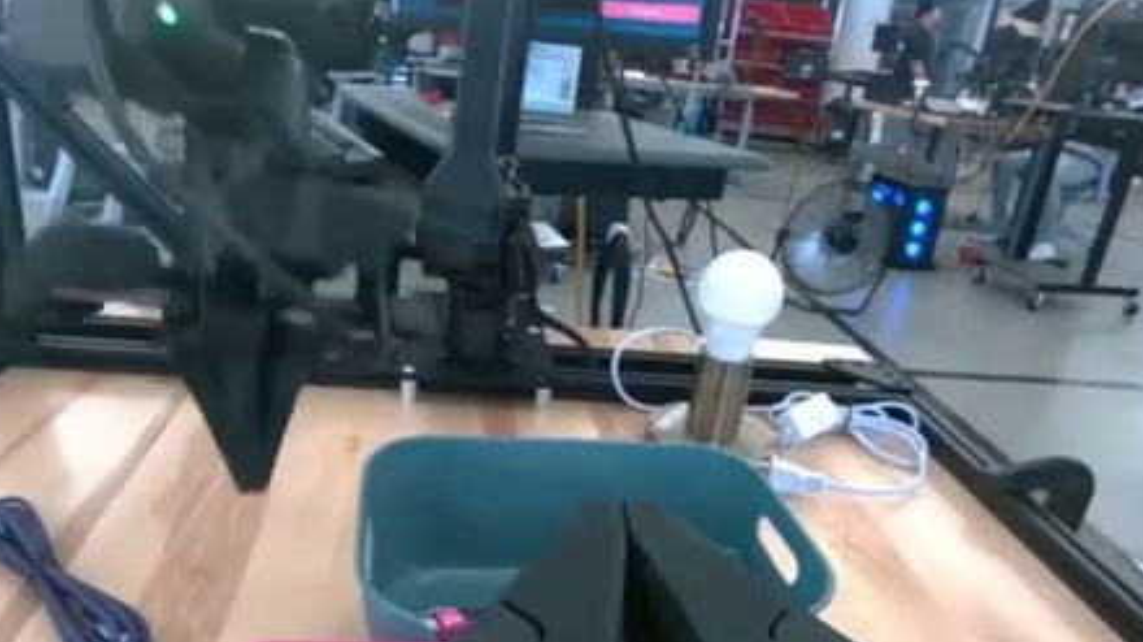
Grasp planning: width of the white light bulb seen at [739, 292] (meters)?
0.053 metres
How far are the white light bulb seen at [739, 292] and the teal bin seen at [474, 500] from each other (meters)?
0.240 metres
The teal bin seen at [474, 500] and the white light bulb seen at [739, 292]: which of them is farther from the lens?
the white light bulb
